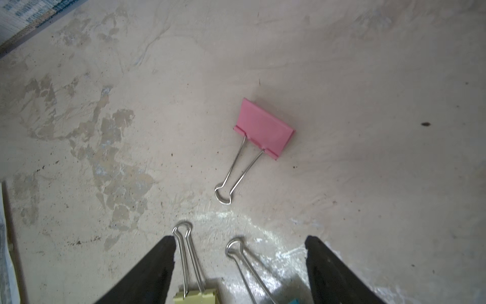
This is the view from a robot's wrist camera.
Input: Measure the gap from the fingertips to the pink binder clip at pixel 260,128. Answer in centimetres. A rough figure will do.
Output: About 9 cm straight-line.
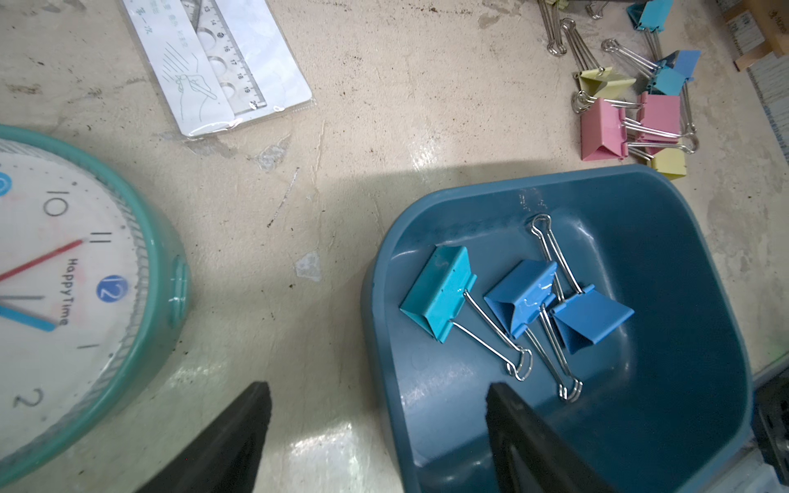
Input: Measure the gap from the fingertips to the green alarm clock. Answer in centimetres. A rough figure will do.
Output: About 12 cm straight-line.
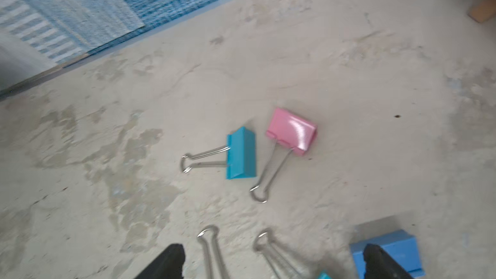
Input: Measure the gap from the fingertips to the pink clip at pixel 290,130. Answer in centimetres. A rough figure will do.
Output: About 15 cm straight-line.
